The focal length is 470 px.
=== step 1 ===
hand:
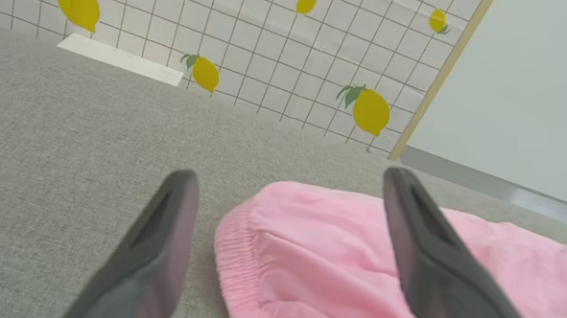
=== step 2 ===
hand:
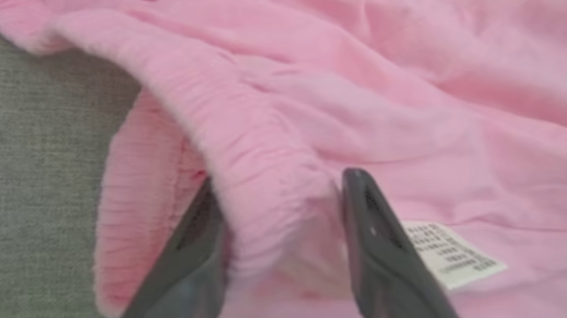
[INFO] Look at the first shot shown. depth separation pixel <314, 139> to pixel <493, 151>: 740 mm
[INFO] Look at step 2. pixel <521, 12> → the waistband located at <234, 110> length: 148 mm
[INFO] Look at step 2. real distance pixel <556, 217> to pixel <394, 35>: 92 mm
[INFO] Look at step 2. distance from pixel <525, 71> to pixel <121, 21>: 152 mm
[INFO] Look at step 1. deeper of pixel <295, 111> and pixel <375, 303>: pixel <295, 111>
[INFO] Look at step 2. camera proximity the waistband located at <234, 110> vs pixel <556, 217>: the waistband located at <234, 110>
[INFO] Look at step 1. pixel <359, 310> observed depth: 212 mm
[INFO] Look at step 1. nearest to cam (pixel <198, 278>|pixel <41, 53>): pixel <198, 278>
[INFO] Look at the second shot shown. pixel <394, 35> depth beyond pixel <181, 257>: 94 mm
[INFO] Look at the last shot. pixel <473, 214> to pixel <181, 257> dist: 115 mm
